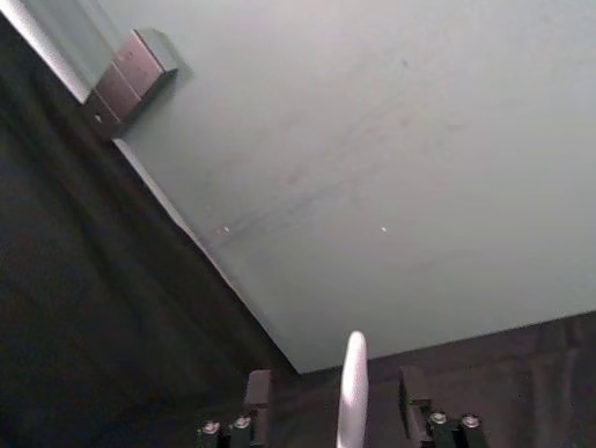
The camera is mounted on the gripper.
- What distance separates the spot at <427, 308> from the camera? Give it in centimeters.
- 85 cm
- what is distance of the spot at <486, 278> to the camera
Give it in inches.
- 30 in
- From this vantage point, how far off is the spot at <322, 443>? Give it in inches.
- 19 in
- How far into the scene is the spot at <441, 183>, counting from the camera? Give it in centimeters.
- 69 cm
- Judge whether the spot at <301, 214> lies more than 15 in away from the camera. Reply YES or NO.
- YES
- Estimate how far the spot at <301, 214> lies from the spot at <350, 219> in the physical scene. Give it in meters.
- 0.10 m
